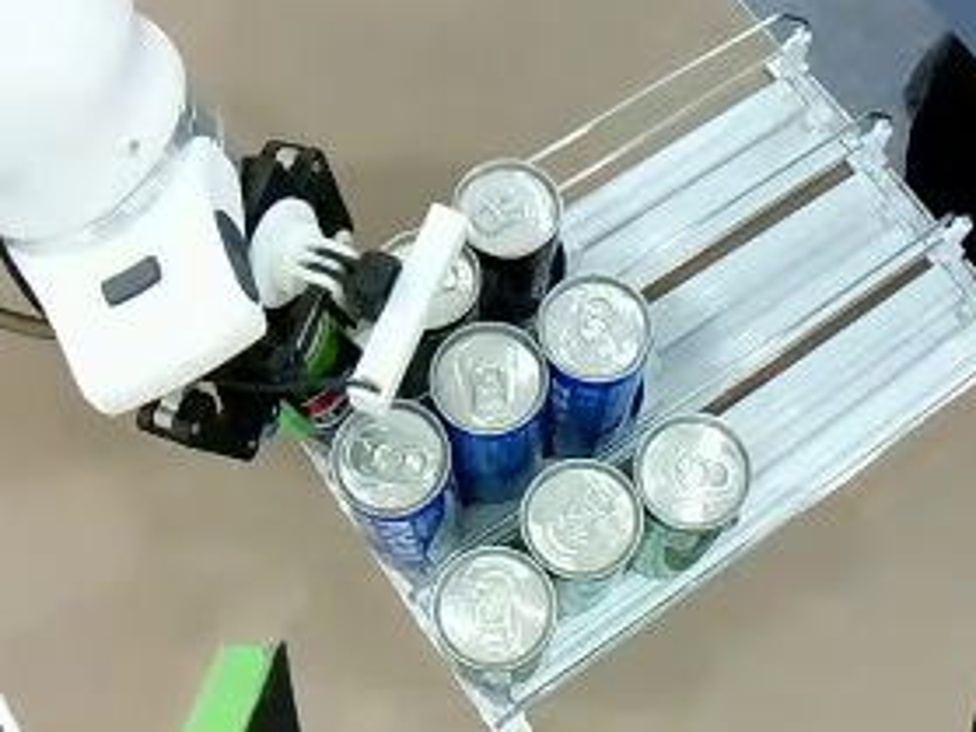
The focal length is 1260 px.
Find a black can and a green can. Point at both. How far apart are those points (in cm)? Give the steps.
Black can: at (512, 204), depth: about 59.0 cm
Green can: at (690, 467), depth: about 53.8 cm
Difference across the image: about 14.3 cm
Depth difference = 59.0 - 53.8 = 5.2 cm
Straight-line distance = sqrt(difference across the image^2 + depth difference^2) = sqrt(14.3^2 + 5.2^2) = 15.2 cm
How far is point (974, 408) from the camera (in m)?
0.71
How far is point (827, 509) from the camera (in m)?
0.68
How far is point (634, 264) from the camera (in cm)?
71.6
